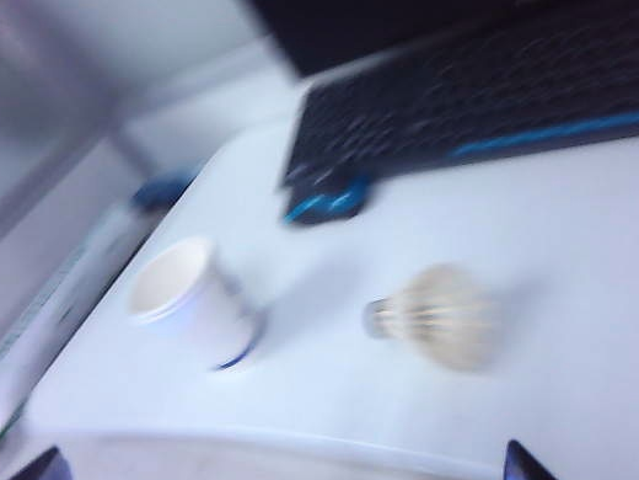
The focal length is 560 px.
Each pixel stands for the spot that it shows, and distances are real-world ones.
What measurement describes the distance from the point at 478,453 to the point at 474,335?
75mm

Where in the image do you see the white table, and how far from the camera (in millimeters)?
[605,260], 330 millimeters

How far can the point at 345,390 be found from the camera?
1.199 feet

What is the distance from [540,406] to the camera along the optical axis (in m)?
0.288

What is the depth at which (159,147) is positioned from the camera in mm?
923

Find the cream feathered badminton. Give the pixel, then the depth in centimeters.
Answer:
[439, 315], 35.3 centimeters

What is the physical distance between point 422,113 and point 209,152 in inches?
18.23

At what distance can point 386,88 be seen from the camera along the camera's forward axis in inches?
21.93

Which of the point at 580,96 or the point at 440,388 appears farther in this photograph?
the point at 580,96

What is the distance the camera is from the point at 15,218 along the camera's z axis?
79.8cm

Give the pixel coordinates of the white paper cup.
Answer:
(193, 303)

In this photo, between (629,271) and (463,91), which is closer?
(629,271)

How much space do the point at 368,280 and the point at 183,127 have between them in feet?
1.757

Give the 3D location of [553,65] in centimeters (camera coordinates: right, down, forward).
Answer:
(18.7, -13.9, 43.9)

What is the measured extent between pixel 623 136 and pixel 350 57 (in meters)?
0.278

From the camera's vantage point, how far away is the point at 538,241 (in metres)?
0.369

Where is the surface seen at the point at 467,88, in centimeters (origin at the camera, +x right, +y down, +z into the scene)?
(13.0, -13.4, 48.7)

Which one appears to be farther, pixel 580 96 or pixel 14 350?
pixel 14 350

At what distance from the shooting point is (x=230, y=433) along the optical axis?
0.399 metres

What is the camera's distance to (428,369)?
0.342 metres
